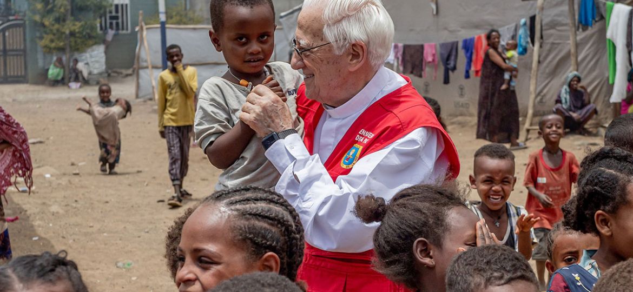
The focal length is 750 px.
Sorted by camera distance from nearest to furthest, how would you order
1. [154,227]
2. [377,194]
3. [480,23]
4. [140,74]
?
[377,194], [154,227], [480,23], [140,74]

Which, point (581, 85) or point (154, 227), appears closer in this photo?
point (154, 227)

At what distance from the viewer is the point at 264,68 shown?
117 inches

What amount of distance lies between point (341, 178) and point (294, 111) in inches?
19.2

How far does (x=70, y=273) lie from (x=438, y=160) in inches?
49.2

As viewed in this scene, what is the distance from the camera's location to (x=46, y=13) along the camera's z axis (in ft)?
98.8

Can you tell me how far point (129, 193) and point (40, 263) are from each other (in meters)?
8.16

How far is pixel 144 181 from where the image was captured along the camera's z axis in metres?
10.9

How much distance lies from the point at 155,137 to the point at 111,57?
17621mm

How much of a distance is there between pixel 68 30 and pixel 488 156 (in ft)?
89.5

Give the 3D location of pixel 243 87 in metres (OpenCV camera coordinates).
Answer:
(-0.27, -0.22, 2.85)

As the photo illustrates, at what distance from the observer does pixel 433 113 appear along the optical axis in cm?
254

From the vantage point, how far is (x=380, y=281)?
8.21 feet

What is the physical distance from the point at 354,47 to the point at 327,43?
0.09 metres

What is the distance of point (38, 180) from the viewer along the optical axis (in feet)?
35.8

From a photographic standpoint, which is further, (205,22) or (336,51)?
(205,22)

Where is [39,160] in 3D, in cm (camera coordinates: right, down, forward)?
(-469, 25, 1276)

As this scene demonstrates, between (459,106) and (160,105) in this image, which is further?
(459,106)

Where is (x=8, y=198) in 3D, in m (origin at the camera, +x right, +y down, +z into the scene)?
(-3.81, 0.65, 9.31)

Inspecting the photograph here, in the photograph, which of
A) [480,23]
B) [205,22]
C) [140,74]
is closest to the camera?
[480,23]

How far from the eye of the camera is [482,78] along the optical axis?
13.0 m

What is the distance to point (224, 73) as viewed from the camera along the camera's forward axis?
2.93m

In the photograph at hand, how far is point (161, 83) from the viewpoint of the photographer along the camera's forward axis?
944 cm
